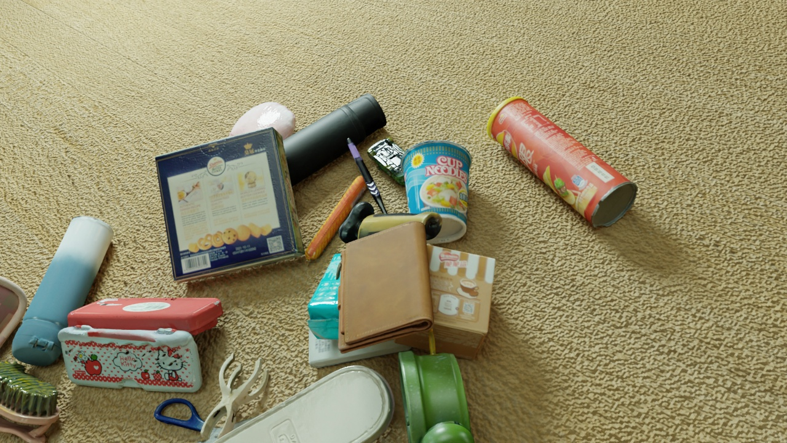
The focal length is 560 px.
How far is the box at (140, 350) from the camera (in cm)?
73.4
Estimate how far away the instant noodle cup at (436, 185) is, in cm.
74.0
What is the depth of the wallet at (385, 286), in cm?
59.3
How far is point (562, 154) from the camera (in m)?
0.70
